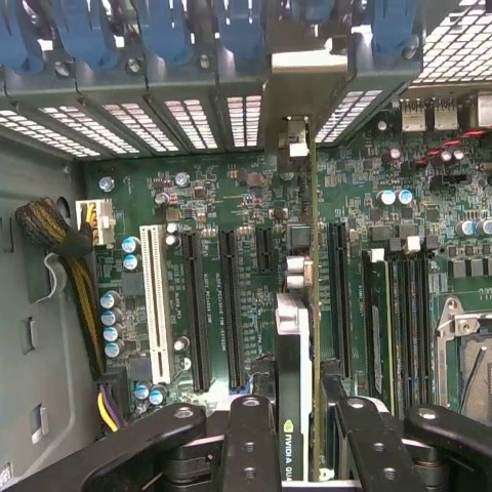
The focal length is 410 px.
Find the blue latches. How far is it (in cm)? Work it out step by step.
Location: (164, 32)
Endpoints: (141, 36), (187, 28)
Size in pixels = √((187 - 141)² + (36 - 28)²) = 47 px
Physical size ≈ 1.2 cm
Depth = focal length · physical size / size in pixels = 410 · 1.2 / 47 = 10.5 cm
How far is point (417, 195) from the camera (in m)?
0.232
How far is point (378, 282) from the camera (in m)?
0.215
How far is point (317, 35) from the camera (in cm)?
11.4
